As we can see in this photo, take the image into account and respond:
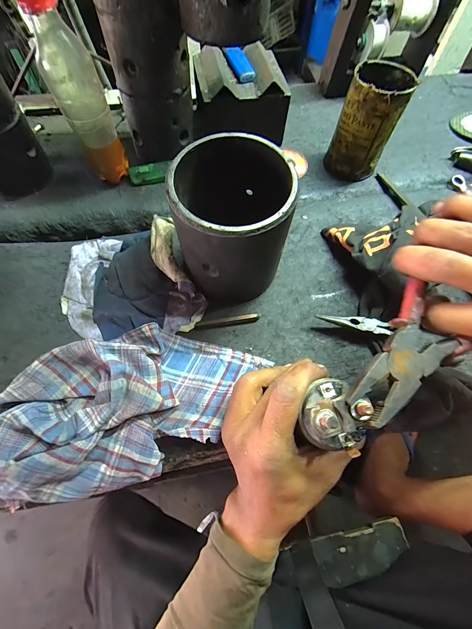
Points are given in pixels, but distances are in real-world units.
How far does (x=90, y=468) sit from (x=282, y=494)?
0.564 ft

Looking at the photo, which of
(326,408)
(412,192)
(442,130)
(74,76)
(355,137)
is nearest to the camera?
(326,408)

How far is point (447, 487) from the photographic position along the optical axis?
432 mm

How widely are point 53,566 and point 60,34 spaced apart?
125.9 cm

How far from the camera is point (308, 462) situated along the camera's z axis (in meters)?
0.218

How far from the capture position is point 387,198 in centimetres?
41.1

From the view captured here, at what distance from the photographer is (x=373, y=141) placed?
36.7cm

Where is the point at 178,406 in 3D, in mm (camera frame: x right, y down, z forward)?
(-56, 90, 277)

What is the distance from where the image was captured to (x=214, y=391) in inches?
11.23

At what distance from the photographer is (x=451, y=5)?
420 millimetres

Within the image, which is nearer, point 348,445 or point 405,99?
point 348,445

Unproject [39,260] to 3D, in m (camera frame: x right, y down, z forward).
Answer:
(-0.241, -0.066, 0.350)

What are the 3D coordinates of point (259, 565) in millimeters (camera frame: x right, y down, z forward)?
(18, 197, 223)

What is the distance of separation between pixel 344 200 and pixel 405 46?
13.75 inches

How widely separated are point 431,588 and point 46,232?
24.26 inches

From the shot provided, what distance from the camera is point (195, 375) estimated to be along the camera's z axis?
294 mm

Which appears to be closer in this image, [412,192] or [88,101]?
[88,101]

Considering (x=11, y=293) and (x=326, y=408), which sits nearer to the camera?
(x=326, y=408)

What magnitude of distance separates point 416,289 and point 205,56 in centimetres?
43.3

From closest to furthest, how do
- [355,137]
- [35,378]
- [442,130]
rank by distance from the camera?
[35,378] < [355,137] < [442,130]

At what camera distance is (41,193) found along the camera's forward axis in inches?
15.51

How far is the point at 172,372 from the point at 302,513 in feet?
0.548

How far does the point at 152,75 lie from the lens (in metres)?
0.317
